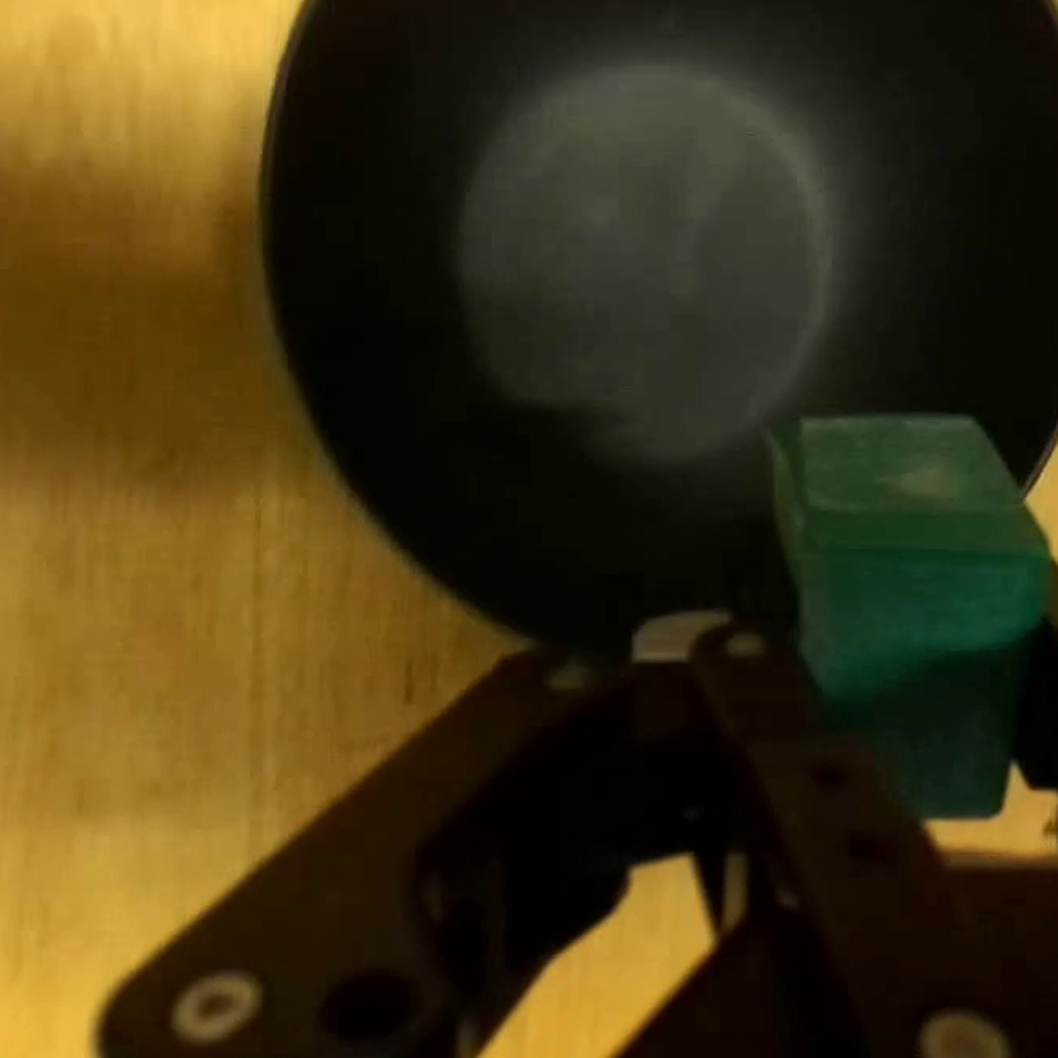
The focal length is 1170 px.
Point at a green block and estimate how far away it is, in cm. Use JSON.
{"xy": [920, 632], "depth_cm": 14.2}
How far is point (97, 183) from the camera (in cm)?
26.4
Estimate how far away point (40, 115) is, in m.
0.261
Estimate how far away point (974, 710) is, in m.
0.146
